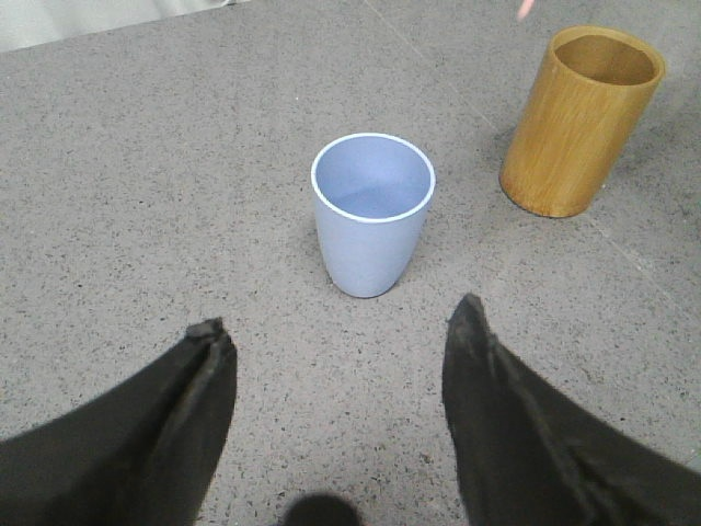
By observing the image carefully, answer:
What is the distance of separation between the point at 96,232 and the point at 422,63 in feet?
1.246

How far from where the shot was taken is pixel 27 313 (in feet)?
1.264

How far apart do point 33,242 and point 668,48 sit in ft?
2.289

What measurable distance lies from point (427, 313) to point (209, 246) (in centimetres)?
18.0

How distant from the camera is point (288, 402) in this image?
0.352 m

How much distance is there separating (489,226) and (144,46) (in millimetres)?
426

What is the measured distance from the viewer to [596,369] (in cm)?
37.5

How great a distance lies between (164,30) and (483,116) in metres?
0.375

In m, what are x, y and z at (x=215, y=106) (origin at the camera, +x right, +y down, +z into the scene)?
(-0.136, -0.132, 0.539)

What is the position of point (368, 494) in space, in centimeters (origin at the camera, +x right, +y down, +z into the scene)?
(1.0, 15.1, 31.9)

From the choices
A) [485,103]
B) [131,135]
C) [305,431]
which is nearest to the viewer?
[305,431]

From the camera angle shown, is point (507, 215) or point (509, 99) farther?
point (509, 99)

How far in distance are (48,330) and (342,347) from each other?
20.5 cm

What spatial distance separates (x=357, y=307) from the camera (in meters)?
0.398

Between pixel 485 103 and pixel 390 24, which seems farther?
pixel 390 24

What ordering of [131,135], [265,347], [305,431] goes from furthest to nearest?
[131,135] → [265,347] → [305,431]

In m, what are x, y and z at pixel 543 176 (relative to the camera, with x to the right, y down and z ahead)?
(0.154, -0.049, 0.432)

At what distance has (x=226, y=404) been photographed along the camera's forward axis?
10.7 centimetres

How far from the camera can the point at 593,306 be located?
406 millimetres

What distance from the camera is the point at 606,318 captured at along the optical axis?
401 millimetres

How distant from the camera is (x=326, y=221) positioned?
1.091 feet

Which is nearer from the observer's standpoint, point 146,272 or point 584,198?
point 146,272

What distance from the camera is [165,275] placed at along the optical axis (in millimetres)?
410
